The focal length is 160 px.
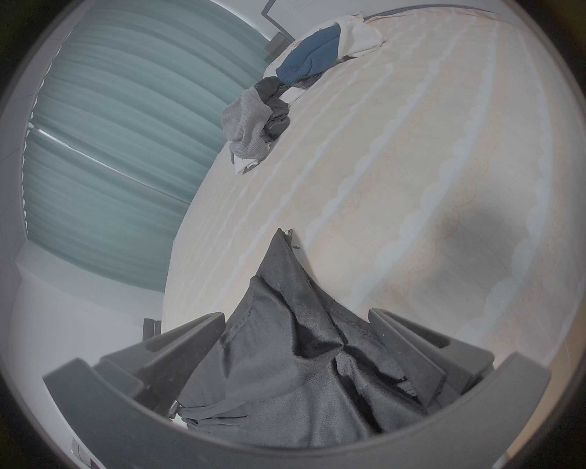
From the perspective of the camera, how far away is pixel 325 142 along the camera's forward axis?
19.7 cm

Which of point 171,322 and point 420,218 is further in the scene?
point 171,322

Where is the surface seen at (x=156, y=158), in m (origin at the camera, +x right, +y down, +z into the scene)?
(-1.209, -0.678, 1.044)

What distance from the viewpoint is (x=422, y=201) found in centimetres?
9.7

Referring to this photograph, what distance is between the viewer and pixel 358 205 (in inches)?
5.32

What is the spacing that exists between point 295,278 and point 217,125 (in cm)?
154.5

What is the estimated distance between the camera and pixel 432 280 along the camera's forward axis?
78 mm

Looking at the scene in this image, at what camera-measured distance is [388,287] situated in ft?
0.32

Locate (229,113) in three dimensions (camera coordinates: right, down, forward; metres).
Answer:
(-0.152, -0.296, 0.309)

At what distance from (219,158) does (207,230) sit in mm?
664

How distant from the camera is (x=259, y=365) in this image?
133 mm

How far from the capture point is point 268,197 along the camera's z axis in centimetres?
25.0

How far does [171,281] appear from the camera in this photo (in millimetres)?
742

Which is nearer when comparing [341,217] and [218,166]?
[341,217]

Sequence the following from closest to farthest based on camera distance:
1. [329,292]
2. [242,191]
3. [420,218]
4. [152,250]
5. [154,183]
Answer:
[420,218], [329,292], [242,191], [154,183], [152,250]

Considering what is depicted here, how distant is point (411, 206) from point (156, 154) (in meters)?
1.73

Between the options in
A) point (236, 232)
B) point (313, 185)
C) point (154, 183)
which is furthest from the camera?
point (154, 183)

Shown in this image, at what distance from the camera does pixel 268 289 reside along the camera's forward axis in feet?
0.53

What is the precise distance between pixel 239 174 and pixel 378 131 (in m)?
0.36

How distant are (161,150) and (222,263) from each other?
4.851 feet

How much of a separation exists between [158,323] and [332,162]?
8.937ft

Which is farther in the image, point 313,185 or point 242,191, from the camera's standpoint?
point 242,191

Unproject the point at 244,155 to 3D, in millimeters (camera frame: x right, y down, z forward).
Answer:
(-104, -171, 309)
